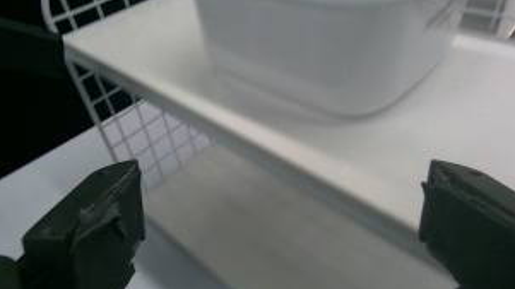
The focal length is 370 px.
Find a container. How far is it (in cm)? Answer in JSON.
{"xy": [331, 28], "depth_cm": 14.0}
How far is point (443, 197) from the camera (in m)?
0.084
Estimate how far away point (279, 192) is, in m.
0.392
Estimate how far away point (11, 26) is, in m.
0.194
